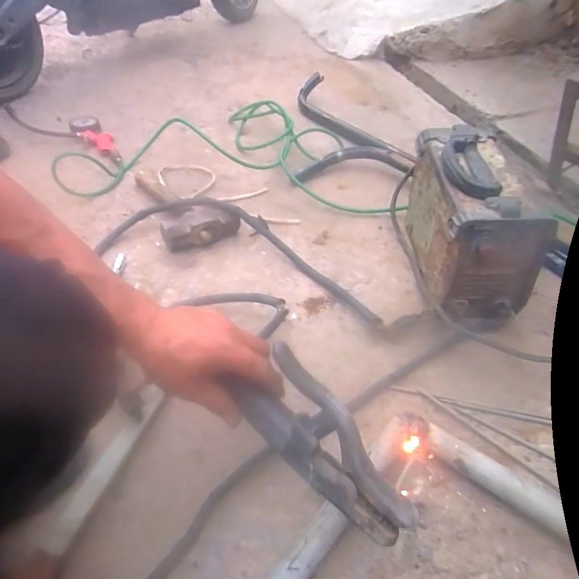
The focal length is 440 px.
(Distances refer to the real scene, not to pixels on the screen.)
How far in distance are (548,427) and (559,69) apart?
157.7 centimetres

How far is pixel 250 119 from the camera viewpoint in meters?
1.209

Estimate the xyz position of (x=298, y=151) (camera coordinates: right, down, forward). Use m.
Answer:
(0.022, -0.349, 1.110)

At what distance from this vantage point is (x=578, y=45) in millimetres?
1613

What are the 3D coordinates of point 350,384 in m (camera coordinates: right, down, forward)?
(0.085, 0.133, 0.617)

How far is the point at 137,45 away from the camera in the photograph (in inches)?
69.61

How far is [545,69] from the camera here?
64.35 inches

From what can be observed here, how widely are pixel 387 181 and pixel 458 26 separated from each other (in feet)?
3.355

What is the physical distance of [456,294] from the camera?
2.198ft

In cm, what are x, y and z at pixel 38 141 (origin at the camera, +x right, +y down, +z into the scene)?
(-66.2, -39.1, 116.2)

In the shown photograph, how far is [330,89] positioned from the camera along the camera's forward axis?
141.7 centimetres

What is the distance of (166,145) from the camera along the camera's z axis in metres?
1.130

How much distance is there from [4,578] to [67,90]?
58.03 inches

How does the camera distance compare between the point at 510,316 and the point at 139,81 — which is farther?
the point at 139,81

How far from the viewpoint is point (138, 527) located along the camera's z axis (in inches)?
18.97

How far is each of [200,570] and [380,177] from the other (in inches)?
33.37

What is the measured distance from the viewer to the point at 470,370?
63.1 centimetres

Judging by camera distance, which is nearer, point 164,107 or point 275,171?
point 275,171

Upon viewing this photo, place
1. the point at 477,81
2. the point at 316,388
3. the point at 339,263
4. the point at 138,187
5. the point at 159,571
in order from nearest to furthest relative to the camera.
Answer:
1. the point at 316,388
2. the point at 159,571
3. the point at 339,263
4. the point at 138,187
5. the point at 477,81

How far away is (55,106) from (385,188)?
1031 mm

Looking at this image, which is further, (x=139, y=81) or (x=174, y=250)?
(x=139, y=81)

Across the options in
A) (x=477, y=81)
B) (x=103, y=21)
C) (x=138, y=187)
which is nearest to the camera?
(x=138, y=187)

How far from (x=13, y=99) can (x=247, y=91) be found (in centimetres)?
70.9
